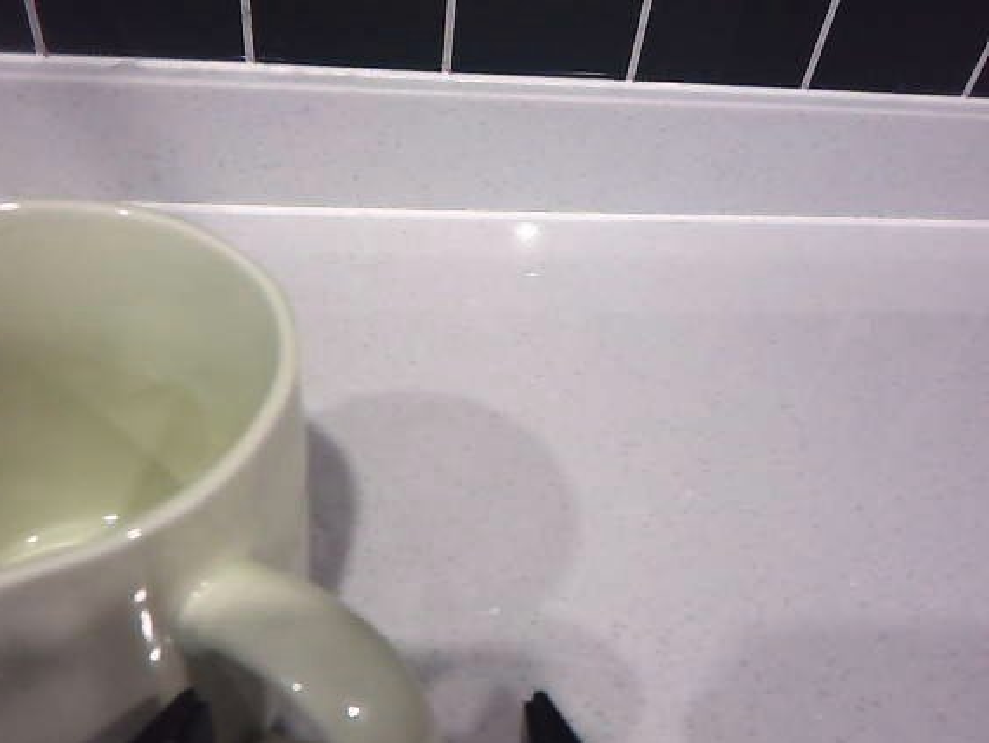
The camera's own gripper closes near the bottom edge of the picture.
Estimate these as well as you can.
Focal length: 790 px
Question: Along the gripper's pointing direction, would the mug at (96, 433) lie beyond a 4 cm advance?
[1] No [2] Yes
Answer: 2

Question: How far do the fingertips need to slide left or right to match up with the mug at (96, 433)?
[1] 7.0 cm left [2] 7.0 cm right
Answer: 1

